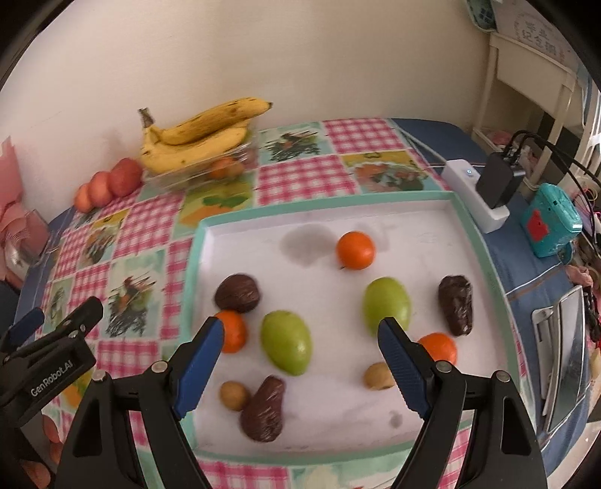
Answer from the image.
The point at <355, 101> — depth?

about 35.7 cm

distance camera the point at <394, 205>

about 23.0 cm

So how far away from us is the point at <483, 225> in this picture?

about 22.2 cm

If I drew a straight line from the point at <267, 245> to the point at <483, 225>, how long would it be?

about 26.9 cm

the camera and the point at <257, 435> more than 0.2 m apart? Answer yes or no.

no

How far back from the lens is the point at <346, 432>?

about 14.3 cm

